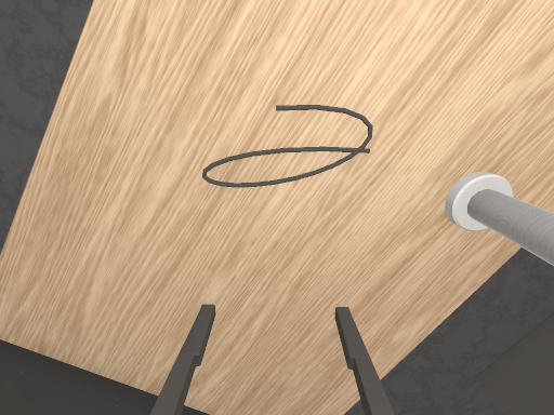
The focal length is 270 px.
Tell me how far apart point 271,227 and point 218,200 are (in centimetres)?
9.0

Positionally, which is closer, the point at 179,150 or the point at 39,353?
the point at 179,150

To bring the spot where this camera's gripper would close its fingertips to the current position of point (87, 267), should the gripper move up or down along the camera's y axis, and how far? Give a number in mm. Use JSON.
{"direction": "down", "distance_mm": 32}

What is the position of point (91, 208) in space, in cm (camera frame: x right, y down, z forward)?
(-26.8, 0.1, 39.1)

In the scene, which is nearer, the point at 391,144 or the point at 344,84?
the point at 344,84

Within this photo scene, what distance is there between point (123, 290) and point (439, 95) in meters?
0.552

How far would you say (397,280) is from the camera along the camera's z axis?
46.4cm

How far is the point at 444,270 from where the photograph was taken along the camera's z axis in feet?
1.514

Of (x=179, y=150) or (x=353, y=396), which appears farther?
(x=353, y=396)

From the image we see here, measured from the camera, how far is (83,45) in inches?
12.60

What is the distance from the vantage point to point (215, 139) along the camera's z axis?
0.366m

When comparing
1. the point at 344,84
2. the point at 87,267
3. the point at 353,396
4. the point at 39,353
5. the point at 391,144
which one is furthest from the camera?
the point at 353,396

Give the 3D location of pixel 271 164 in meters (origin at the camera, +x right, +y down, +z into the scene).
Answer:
(-0.008, -0.060, 0.382)

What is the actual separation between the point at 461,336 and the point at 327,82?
179.9cm

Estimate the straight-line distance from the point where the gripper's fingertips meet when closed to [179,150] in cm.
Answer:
28.1

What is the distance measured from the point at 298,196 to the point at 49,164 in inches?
13.51

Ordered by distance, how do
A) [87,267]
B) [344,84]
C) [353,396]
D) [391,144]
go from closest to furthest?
[344,84]
[391,144]
[87,267]
[353,396]

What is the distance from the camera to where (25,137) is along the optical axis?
1056mm

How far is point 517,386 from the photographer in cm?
148.6

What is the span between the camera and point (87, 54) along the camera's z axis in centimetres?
32.3

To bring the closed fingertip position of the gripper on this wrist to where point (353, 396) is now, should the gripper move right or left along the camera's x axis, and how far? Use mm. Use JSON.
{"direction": "right", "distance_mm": 159}

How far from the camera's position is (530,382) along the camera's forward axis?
1451 mm

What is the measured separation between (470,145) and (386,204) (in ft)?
0.457

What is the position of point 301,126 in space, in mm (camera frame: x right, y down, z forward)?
(33, -109, 365)

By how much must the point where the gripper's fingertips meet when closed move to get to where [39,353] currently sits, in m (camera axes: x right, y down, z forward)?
(-0.421, 0.198, 0.318)

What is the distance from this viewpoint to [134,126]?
1.165ft

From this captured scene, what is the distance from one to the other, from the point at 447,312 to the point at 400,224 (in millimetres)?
215
